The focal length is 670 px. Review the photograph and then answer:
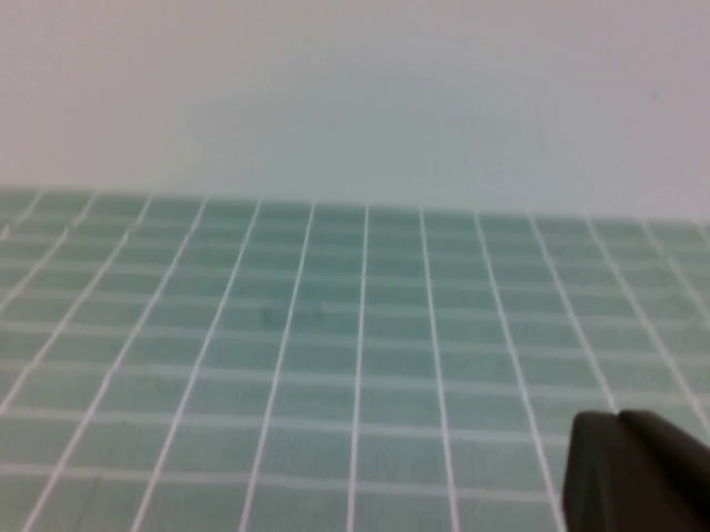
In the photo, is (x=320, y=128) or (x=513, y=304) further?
(x=320, y=128)

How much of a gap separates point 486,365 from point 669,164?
0.266 m

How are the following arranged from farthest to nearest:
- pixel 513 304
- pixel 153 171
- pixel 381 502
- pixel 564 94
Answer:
pixel 153 171 → pixel 564 94 → pixel 513 304 → pixel 381 502

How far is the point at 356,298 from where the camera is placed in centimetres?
47.3

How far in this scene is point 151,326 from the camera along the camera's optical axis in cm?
44.1

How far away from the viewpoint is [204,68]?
535mm

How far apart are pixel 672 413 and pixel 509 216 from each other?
0.782 feet

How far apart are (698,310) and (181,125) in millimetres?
421

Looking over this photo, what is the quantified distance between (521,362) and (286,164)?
272 millimetres

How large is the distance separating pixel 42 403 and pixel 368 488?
19.0cm

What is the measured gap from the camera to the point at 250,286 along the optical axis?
48.3 centimetres

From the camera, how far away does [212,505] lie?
322 mm

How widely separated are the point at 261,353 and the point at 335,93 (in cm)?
23.2

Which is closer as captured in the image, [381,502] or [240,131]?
[381,502]

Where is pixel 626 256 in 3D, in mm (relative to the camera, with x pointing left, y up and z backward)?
(-217, 14, -524)

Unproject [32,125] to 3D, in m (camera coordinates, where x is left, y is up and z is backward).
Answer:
(0.266, 0.127, -0.575)

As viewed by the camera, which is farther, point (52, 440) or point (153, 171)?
point (153, 171)

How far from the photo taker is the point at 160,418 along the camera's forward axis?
37.1cm

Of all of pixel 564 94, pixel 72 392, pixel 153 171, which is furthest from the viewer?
pixel 153 171

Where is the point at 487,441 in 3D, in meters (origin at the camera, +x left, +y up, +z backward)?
(-0.076, -0.090, -0.362)

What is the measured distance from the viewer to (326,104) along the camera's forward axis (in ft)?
1.784

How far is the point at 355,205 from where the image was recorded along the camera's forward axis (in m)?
0.591

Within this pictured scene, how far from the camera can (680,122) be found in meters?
0.531
